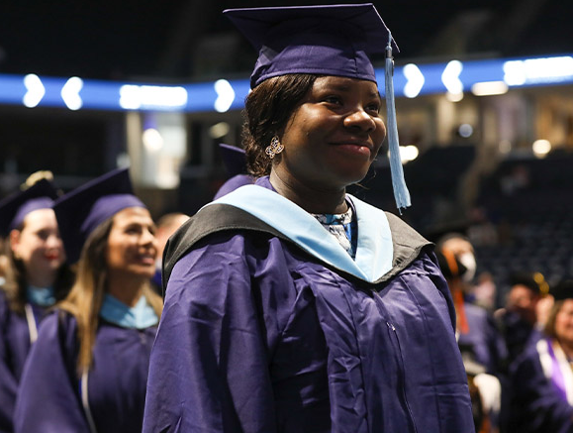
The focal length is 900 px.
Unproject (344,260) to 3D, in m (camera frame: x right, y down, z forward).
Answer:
(0.12, 0.09, 1.79)

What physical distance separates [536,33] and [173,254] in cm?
1705

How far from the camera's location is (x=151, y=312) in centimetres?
346

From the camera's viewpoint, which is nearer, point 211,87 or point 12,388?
point 12,388

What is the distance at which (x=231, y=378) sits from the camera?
1.67 meters

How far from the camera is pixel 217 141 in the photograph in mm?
18869

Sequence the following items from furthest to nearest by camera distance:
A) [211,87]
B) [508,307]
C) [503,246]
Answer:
1. [211,87]
2. [503,246]
3. [508,307]

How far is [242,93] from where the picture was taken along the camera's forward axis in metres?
17.2

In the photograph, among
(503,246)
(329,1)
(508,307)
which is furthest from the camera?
(503,246)

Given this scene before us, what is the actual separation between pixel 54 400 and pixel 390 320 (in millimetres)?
1808

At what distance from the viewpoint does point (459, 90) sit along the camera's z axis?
17064mm

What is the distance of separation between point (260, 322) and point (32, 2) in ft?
60.1

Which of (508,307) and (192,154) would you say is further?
(192,154)

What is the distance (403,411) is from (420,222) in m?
12.2

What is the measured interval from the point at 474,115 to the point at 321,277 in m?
17.7

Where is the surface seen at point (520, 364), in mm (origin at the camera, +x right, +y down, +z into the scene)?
(1479, 934, 5711)

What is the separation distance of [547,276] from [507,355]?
8442mm

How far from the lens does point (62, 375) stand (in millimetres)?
3201

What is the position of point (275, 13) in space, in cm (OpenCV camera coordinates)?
(-2, -43, 190)

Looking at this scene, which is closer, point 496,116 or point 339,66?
point 339,66

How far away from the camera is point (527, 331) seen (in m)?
6.71

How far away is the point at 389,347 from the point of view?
173 centimetres

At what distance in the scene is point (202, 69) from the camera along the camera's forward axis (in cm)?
1939
